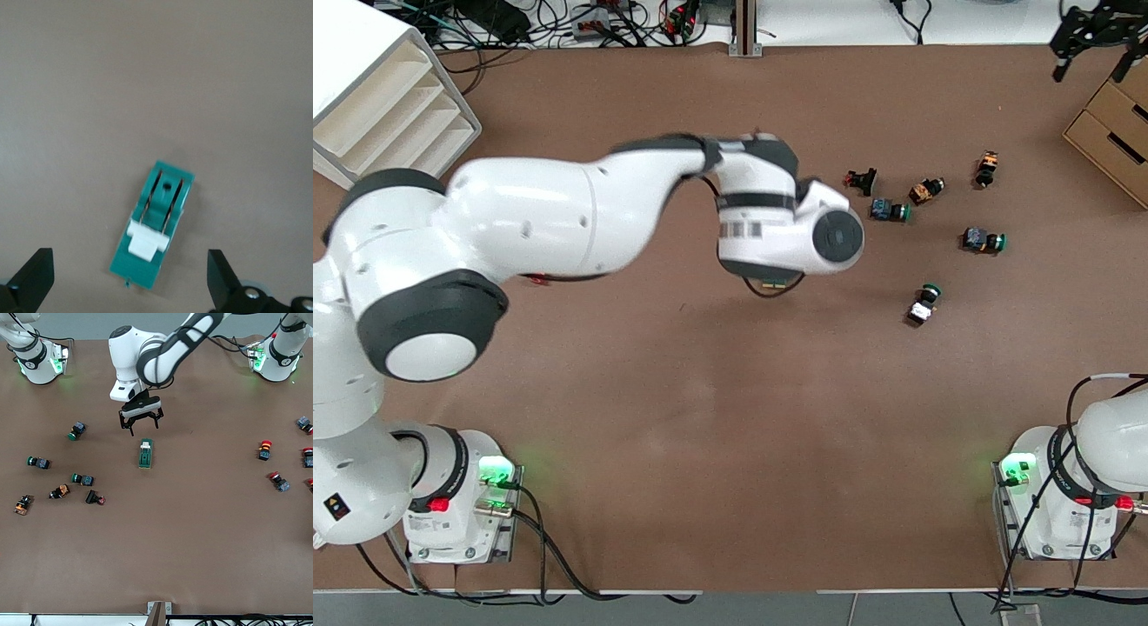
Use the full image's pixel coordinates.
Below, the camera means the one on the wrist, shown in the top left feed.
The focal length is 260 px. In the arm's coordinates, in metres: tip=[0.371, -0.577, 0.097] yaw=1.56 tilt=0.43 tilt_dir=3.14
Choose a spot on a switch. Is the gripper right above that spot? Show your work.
Switch: pixel (154, 214)
Going straight down, the gripper lands at: (136, 261)
Gap right in the picture ≈ 0.018 m
Gap up in the picture ≈ 0.042 m
Picture right, in the arm's axes = (cos(yaw), sin(yaw)) = (cos(1.56), sin(1.56)) = (0.011, 1.000)
Picture up, in the arm's axes = (-sin(yaw), cos(yaw)) = (-1.000, 0.011)
Move = gap right * picture right + gap up * picture up = 0.018 * (0.011, 1.000) + 0.042 * (-1.000, 0.011) = (-0.042, 0.018) m
New position = tip + move = (0.371, -0.577) + (-0.042, 0.018) = (0.329, -0.559) m
Length of the move = sqrt((-0.042)^2 + 0.018^2) = 0.046 m
Lined up (within 0.02 m)? 0.046 >= 0.02, so no
